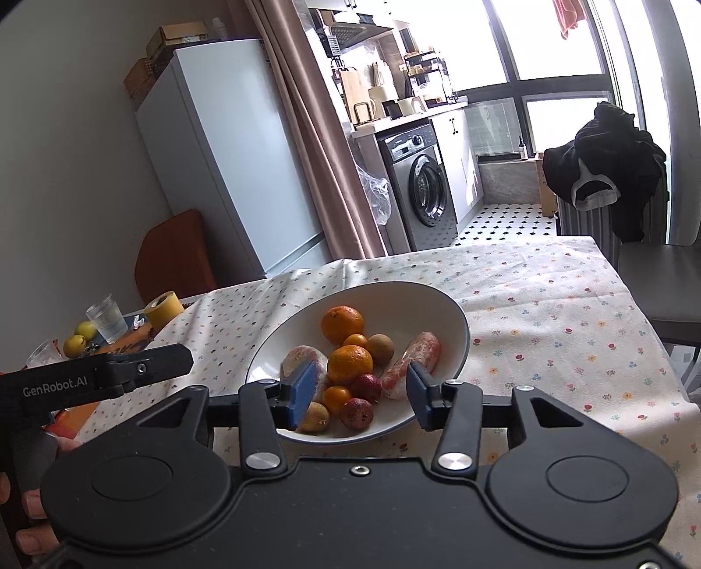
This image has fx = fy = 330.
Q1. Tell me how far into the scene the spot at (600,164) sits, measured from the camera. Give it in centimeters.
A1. The spot at (600,164) sits about 75.4cm away.

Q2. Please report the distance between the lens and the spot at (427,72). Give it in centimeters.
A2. It's about 218.5cm away.

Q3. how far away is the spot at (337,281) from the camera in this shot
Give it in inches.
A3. 19.1in, roughly.

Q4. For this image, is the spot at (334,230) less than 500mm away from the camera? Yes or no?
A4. No

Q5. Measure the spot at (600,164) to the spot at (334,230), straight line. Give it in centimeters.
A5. Around 101.6cm, point to point.

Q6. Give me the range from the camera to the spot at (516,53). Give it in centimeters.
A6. I'd say 177.9cm.

